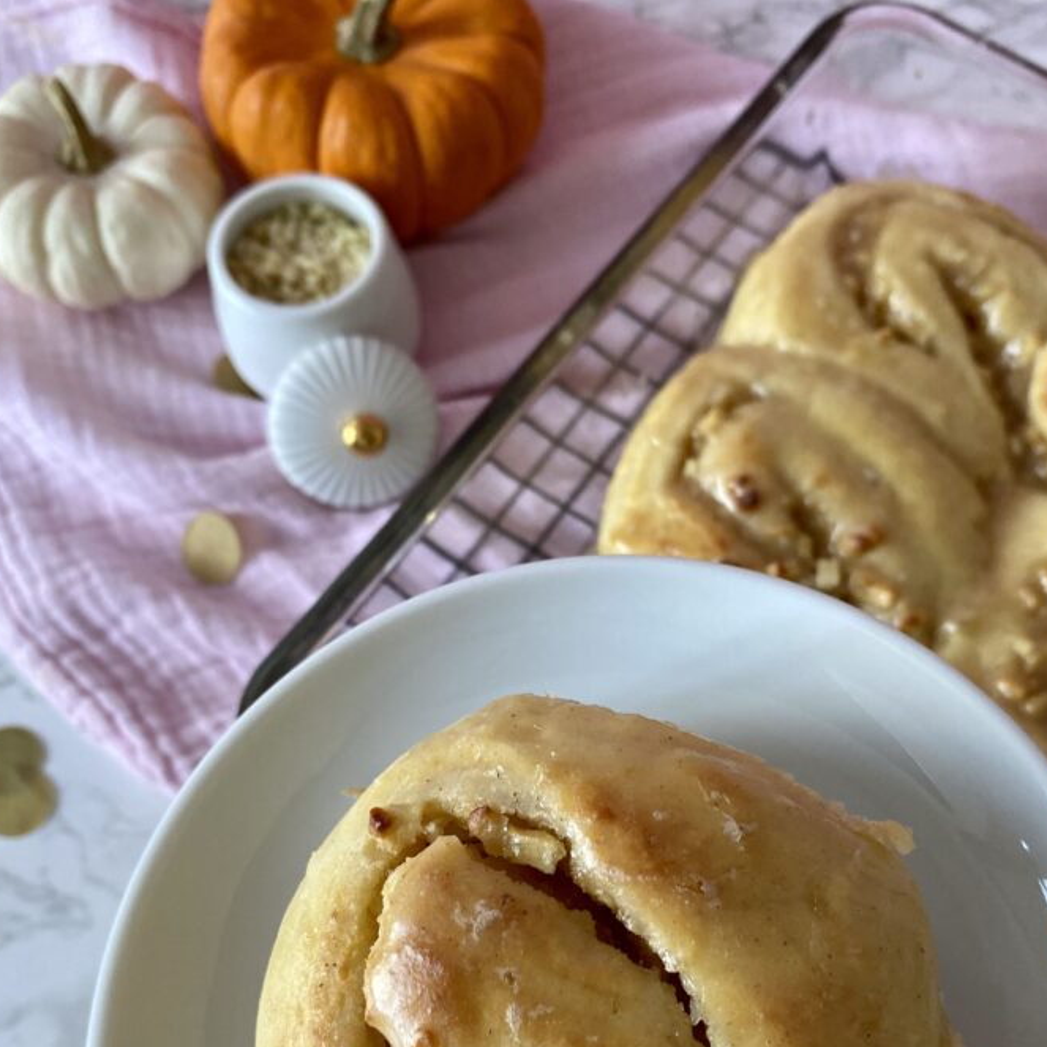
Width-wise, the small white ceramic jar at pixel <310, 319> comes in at 5.3cm.
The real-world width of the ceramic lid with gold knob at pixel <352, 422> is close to 4.6cm.
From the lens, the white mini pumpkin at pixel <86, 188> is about 63.8cm away.
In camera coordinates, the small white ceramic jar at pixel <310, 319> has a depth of 60.8cm.
